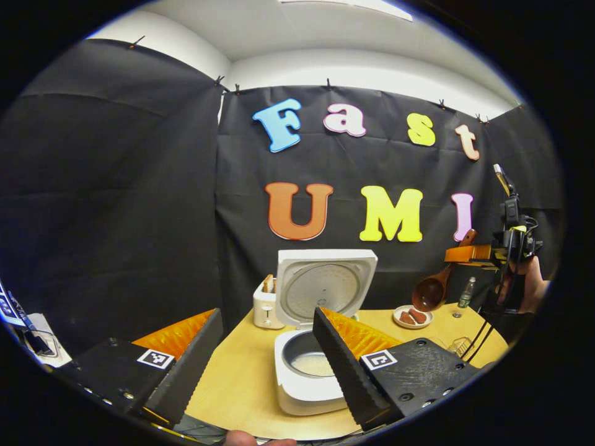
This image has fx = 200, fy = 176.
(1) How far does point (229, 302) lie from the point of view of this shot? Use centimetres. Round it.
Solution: 91
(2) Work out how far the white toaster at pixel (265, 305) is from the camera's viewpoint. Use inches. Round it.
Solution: 24
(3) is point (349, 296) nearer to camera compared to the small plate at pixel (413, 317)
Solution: Yes
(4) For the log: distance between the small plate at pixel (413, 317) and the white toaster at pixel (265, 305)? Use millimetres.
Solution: 618
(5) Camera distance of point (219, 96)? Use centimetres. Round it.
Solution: 82
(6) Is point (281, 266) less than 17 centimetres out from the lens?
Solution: No
